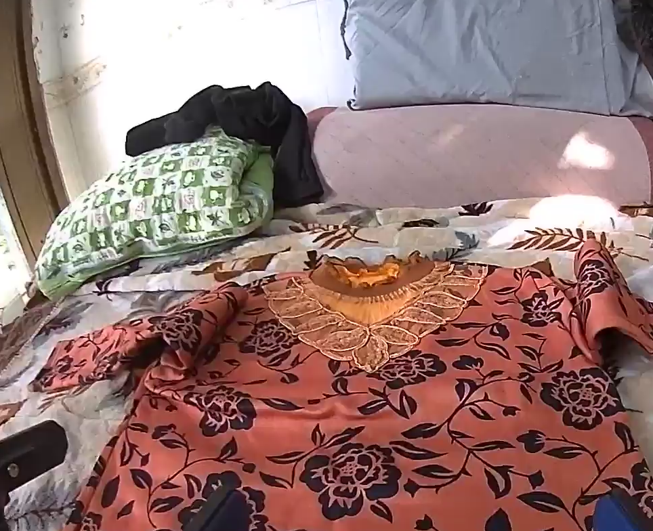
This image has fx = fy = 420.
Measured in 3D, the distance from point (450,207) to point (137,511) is 64.4 cm.
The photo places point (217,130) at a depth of 81.7 cm.
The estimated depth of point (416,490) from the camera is 24.9 cm.
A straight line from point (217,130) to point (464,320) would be 64.2 cm long.
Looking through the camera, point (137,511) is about 27.7 cm away.
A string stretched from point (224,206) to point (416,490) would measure 55.2 cm.
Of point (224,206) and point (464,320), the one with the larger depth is point (224,206).
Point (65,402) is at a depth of 42.5 cm.
